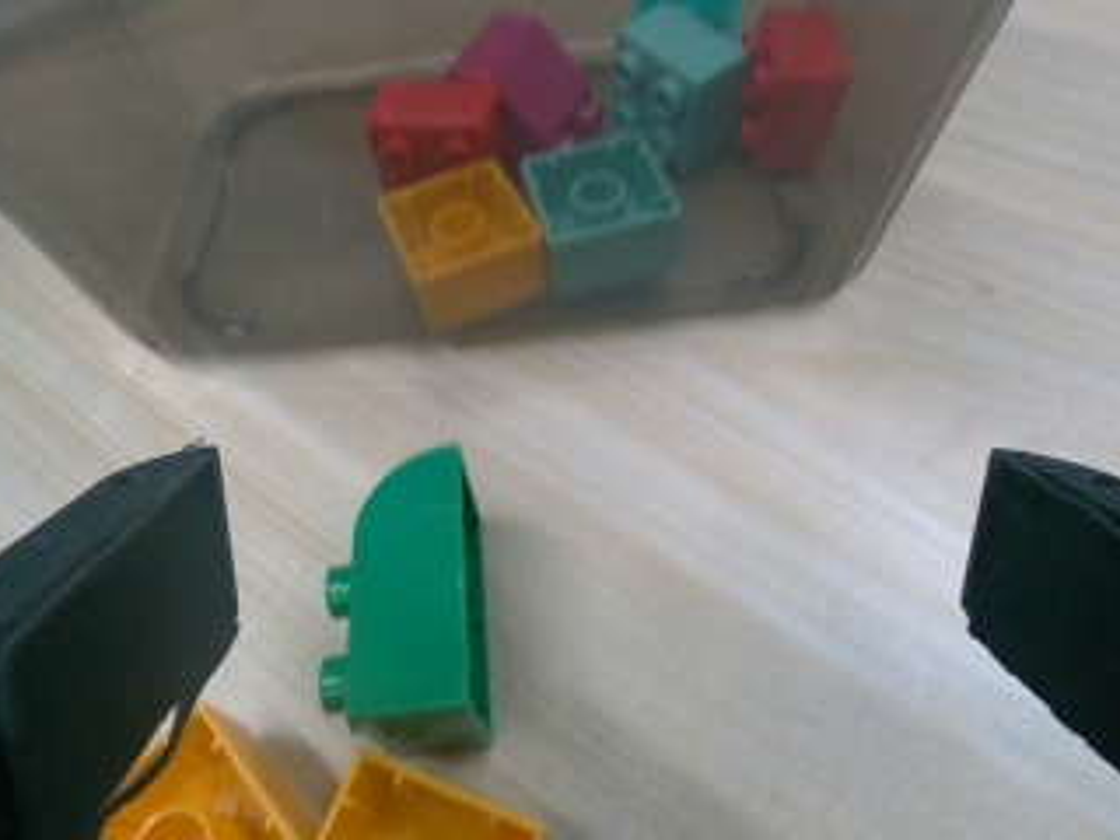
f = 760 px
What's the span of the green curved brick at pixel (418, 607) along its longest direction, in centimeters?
Approximately 4.7 centimeters.
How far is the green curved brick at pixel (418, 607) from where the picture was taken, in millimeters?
Maybe 124 millimeters.
